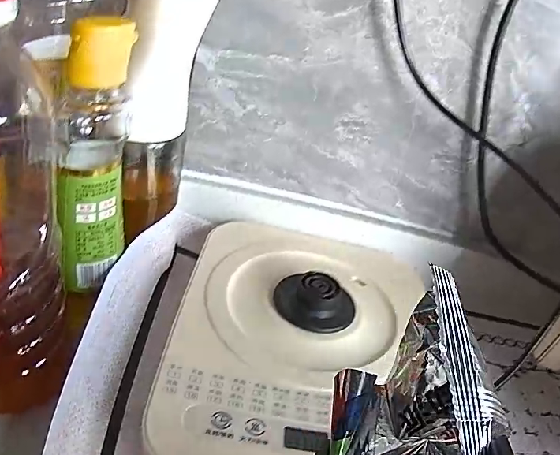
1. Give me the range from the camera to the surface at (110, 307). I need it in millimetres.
277 millimetres
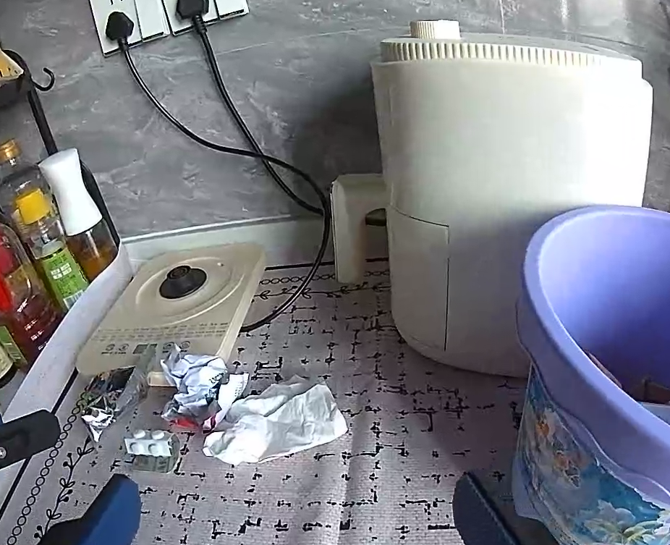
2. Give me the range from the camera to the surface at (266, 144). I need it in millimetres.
490 millimetres
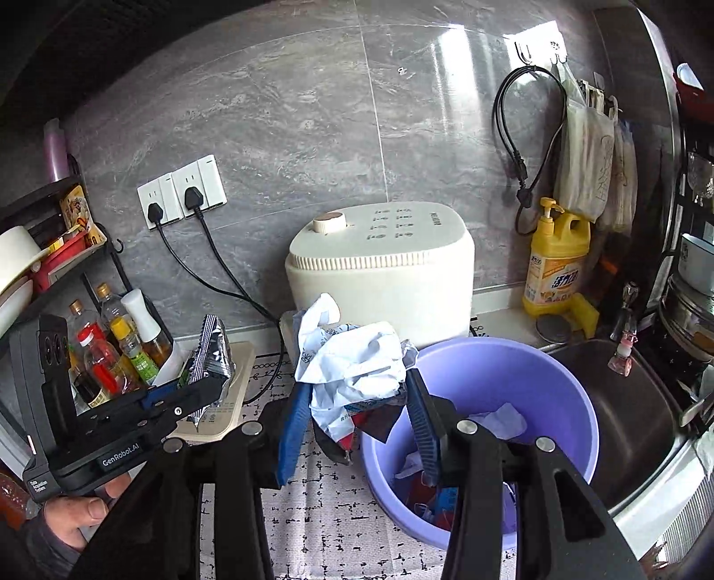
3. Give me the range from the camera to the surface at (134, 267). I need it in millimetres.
423 millimetres
